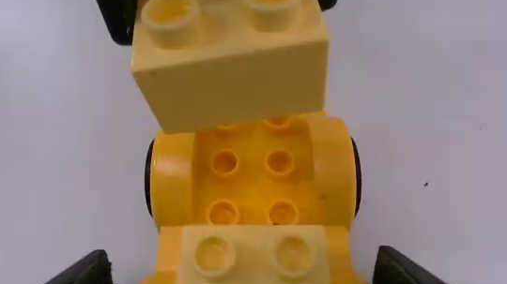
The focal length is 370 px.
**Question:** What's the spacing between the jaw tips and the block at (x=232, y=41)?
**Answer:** Approx. 61 mm

